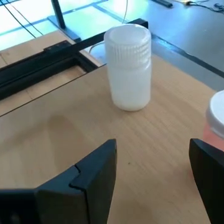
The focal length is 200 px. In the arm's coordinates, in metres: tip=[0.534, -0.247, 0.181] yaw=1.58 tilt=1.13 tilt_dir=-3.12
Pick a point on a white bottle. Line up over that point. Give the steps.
White bottle: pixel (129, 67)
Where the gripper would land: (155, 174)
Gap right in the image ≈ -0.015 m
Gap up in the image ≈ 0.058 m
Image right, in the arm's axes = (cos(yaw), sin(yaw)) = (cos(1.58), sin(1.58)) = (-0.009, 1.000)
Image up, in the arm's axes = (-sin(yaw), cos(yaw)) = (-1.000, -0.009)
Move = gap right × image right + gap up × image up = -0.015 × (-0.009, 1.000) + 0.058 × (-1.000, -0.009) = (-0.058, -0.016) m
Goal = tip + move = (0.534, -0.247) + (-0.058, -0.016) = (0.476, -0.263) m
Length of the move = √((-0.058)² + (-0.016)²) = 0.060 m
Lined up before the move (within 0.02 m)? 0.060 ≥ 0.02, so no
